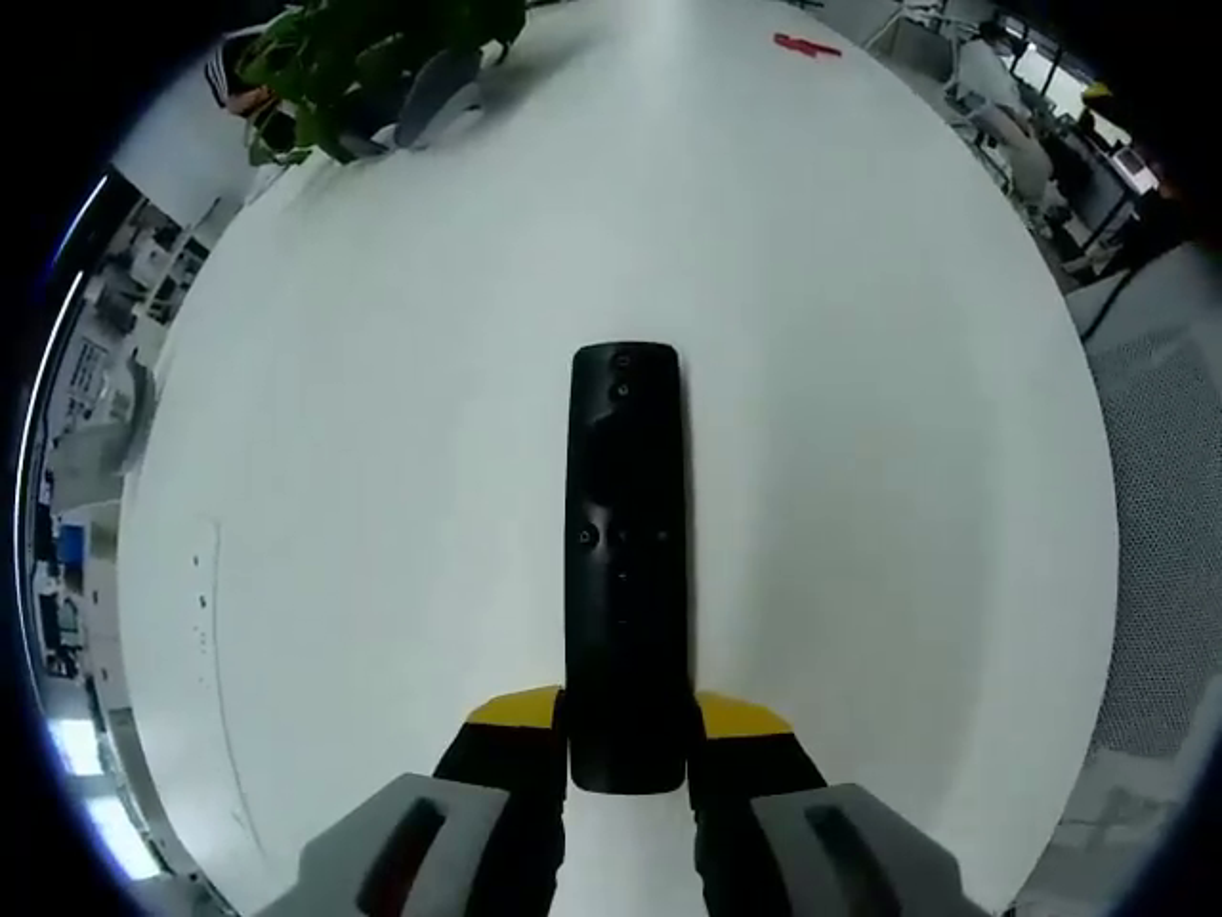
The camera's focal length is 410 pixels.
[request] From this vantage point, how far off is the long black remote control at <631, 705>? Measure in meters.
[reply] 0.103 m
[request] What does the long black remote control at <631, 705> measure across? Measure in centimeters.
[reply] 3.5 cm
